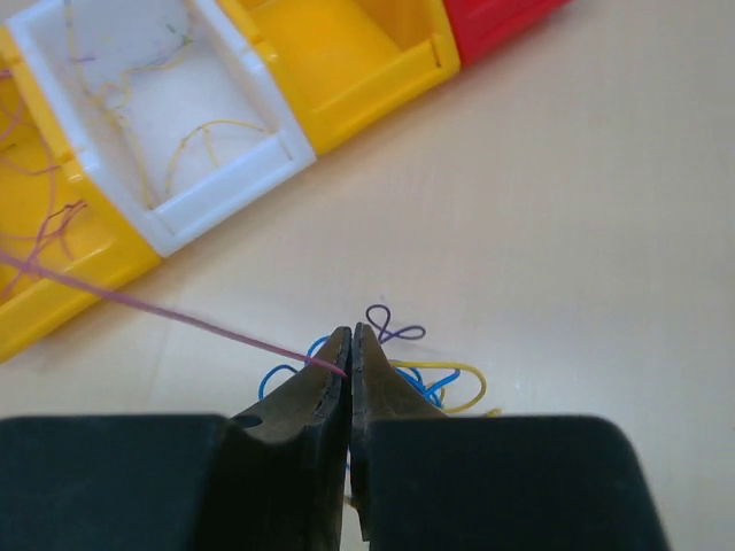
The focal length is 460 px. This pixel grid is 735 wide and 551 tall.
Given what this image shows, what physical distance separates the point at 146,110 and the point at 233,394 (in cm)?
23.5

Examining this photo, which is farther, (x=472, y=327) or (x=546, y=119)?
(x=546, y=119)

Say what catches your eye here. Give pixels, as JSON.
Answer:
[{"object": "cables", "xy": [427, 379]}]

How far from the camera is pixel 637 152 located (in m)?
0.313

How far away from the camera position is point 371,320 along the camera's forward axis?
0.292 m

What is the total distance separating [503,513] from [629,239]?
312 millimetres

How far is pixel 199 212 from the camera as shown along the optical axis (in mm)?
286

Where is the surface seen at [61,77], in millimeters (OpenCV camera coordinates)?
(-201, -131, 293)

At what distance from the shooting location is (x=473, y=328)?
0.285 m

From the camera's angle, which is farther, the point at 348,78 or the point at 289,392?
the point at 348,78

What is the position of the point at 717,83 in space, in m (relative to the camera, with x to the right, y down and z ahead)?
(0.251, -0.141, 0.325)

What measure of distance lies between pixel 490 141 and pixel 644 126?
4.29 inches

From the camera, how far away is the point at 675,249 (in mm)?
289

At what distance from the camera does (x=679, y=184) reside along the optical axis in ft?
0.994

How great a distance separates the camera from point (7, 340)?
0.271 meters

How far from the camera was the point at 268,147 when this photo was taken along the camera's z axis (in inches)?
11.32

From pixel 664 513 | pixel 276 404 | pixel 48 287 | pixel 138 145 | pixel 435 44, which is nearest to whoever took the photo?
pixel 276 404

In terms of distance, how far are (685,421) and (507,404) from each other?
10.1 centimetres
